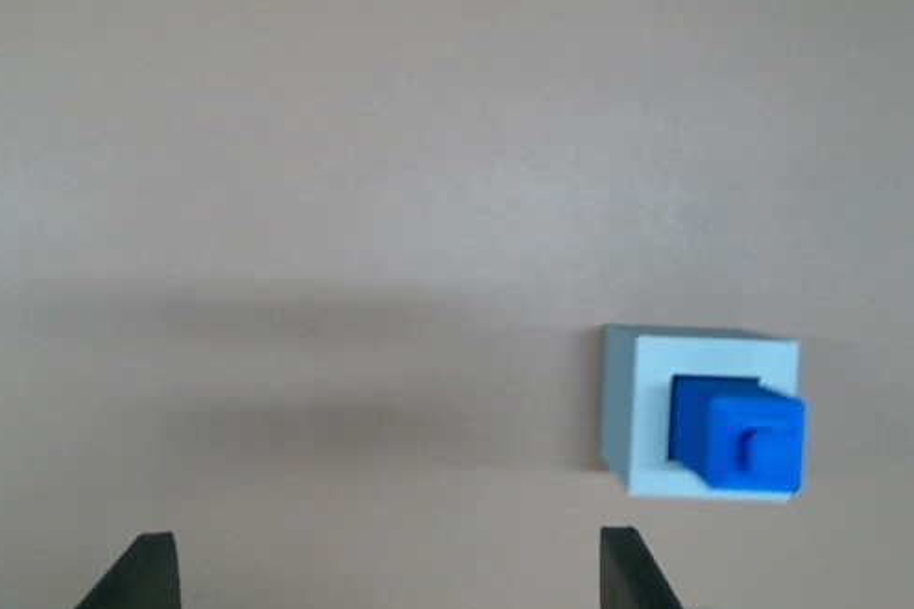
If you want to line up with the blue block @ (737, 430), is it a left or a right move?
right
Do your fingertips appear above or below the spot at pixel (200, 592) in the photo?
above
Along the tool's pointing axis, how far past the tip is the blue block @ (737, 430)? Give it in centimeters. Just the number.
17.7
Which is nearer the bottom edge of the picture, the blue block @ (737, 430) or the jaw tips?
the jaw tips
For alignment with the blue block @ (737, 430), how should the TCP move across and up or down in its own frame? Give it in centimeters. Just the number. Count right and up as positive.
(14.9, -4.1)
